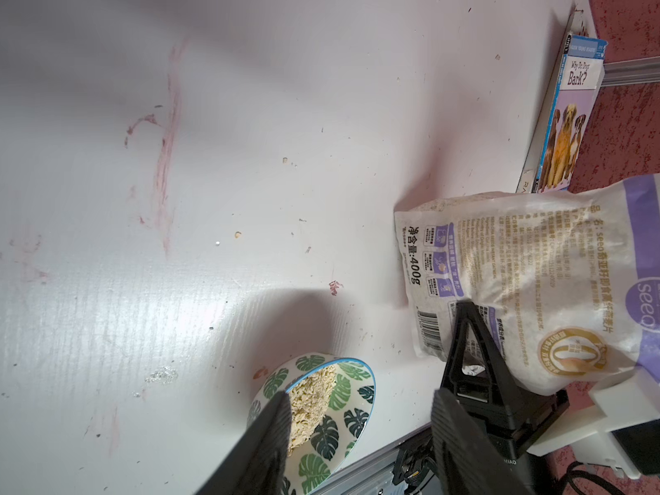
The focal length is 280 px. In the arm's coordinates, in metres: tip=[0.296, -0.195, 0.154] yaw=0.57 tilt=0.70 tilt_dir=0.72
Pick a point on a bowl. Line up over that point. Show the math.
Bowl: pixel (316, 458)
Where the gripper would land: (232, 263)
Error right in the picture ~ 0.031 m
Error up in the picture ~ -0.177 m
Picture right, in the arm's axes = (cos(yaw), sin(yaw)) = (cos(0.57), sin(0.57)) = (0.842, 0.540)
Picture up, in the arm's axes = (-sin(yaw), cos(yaw)) = (-0.540, 0.842)
Move = error right * picture right + error up * picture up = 0.031 * (0.842, 0.540) + (-0.177) * (-0.540, 0.842) = (0.122, -0.132) m
Target = tip + move = (0.296, -0.195) + (0.122, -0.132) = (0.418, -0.327) m
Distance to move = sqrt(0.122**2 + (-0.132)**2) = 0.180 m
Lined up to begin with (within 0.02 m)? 0.180 >= 0.02, so no
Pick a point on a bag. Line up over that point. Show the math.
Bag: pixel (591, 275)
Where the gripper would land: (232, 263)
Error right in the picture ~ 0.172 m
Error up in the picture ~ -0.001 m
Picture right, in the arm's axes = (cos(yaw), sin(yaw)) = (cos(0.57), sin(0.57)) = (0.842, 0.540)
Picture up, in the arm's axes = (-sin(yaw), cos(yaw)) = (-0.540, 0.842)
Move = error right * picture right + error up * picture up = 0.172 * (0.842, 0.540) + (-0.001) * (-0.540, 0.842) = (0.145, 0.092) m
Target = tip + move = (0.296, -0.195) + (0.145, 0.092) = (0.441, -0.103) m
Distance to move = sqrt(0.145**2 + 0.092**2) = 0.172 m
Lined up to begin with (within 0.02 m)? 0.172 >= 0.02, so no
